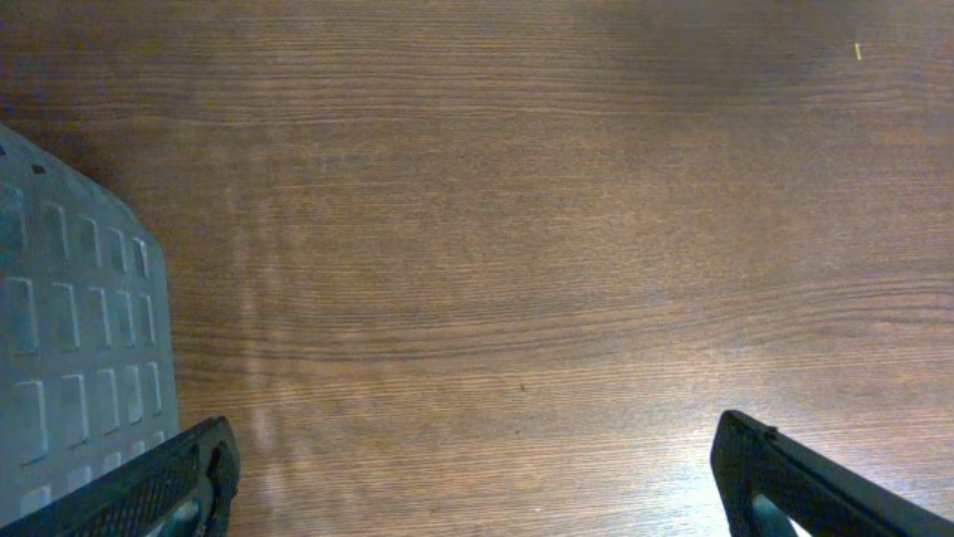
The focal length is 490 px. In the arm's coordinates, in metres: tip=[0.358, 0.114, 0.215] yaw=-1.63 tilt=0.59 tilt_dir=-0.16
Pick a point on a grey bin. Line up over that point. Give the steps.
Grey bin: at (87, 382)
Where the gripper would land: (454, 366)
Offset right in the image ≈ -0.165 m
Offset up in the image ≈ -0.002 m
Image right, in the arm's axes = (cos(yaw), sin(yaw)) = (cos(-1.63), sin(-1.63)) = (-0.059, -0.998)
Image up, in the arm's axes = (-sin(yaw), cos(yaw)) = (0.998, -0.059)
Move = offset right × image right + offset up × image up = -0.165 × (-0.059, -0.998) + (-0.002) × (0.998, -0.059) = (0.008, 0.165) m
Goal = tip + move = (0.358, 0.114) + (0.008, 0.165) = (0.366, 0.279) m
Length of the move = √(0.008² + 0.165²) = 0.165 m
Already lined up (within 0.02 m)? 0.165 ≥ 0.02, so no
